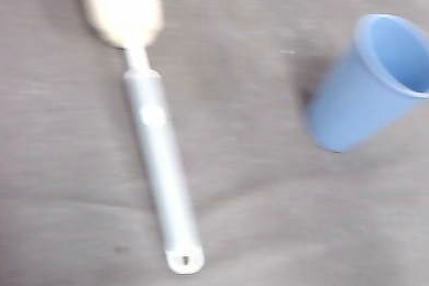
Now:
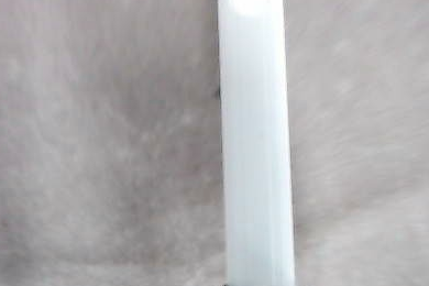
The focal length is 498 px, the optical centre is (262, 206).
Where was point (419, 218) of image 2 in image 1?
[284, 200]
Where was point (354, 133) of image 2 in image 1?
[245, 151]
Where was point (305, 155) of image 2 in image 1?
[217, 159]
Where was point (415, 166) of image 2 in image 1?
[280, 172]
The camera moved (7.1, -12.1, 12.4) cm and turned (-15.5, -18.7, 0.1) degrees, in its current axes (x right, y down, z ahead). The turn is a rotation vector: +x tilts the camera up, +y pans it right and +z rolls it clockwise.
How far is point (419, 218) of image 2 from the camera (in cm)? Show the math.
In image 1: (284, 200)
Lens distortion: small
Corrected for the turn = (284, 200) rotated by (15.5, 18.7, -0.1) degrees = (461, 54)
Disparity in y = 54 - 218 = -164 px
Pixels from centre = 54 - 206 = -152 px
Depth = (focal length × move down - pixels from centre × move ahead) / disparity = (498 × (-12.1) - (-152) × 12.4) / (-164) = (-6025.8 - (-1884.8)) / (-164) = -4141 / (-164) = 25.2 cm
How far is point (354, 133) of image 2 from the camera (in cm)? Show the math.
In image 1: (245, 151)
Lens distortion: small
Corrected for the turn = (245, 151) rotated by (15.5, 18.7, -0.1) degrees = (418, -1)
Disparity in y = -1 - 133 = -134 px
Pixels from centre = -1 - 206 = -207 px
Depth = (focal length × move down - pixels from centre × move ahead) / disparity = (498 × (-12.1) - (-207) × 12.4) / (-134) = (-6025.8 - (-2566.8)) / (-134) = -3459 / (-134) = 25.8 cm
